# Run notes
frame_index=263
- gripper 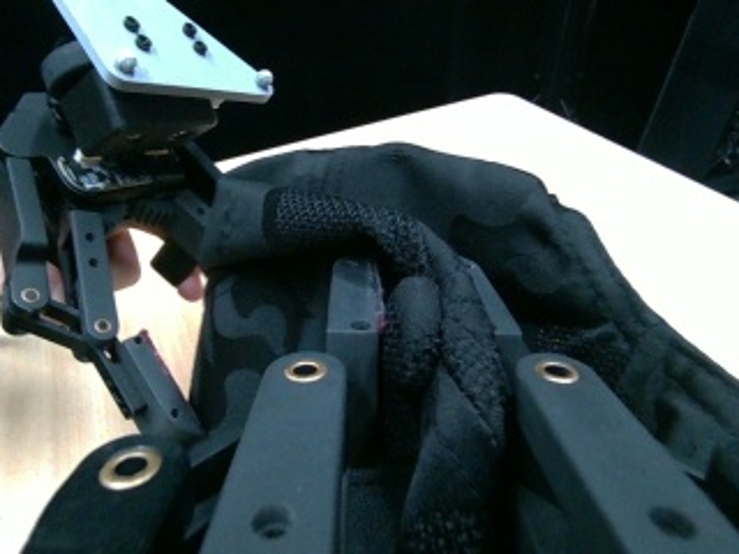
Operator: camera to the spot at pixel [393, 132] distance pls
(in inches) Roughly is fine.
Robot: 23 in
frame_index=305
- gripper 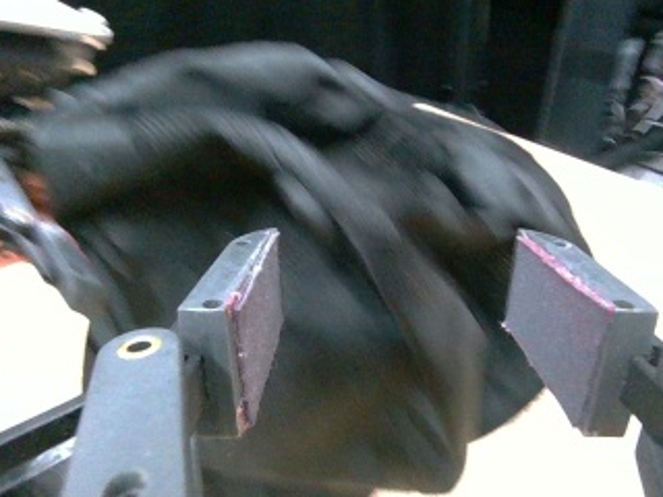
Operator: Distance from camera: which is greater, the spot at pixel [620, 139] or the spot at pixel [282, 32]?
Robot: the spot at pixel [620, 139]
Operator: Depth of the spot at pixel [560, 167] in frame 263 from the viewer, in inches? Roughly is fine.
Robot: 20 in
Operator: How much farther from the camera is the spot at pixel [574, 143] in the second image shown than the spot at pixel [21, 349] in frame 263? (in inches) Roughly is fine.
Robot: 31 in
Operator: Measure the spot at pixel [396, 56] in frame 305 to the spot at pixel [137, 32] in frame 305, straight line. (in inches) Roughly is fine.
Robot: 23 in
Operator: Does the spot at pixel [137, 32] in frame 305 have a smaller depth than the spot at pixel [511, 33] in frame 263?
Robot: yes
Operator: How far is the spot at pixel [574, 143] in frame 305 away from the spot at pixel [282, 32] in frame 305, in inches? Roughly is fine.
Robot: 31 in
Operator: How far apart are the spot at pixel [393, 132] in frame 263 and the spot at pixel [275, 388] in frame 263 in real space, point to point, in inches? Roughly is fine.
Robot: 21 in
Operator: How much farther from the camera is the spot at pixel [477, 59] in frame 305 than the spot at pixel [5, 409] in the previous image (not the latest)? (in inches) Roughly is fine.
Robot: 29 in
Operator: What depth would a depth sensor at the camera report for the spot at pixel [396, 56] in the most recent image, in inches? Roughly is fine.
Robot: 44 in
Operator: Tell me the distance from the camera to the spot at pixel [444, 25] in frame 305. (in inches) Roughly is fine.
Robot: 39 in
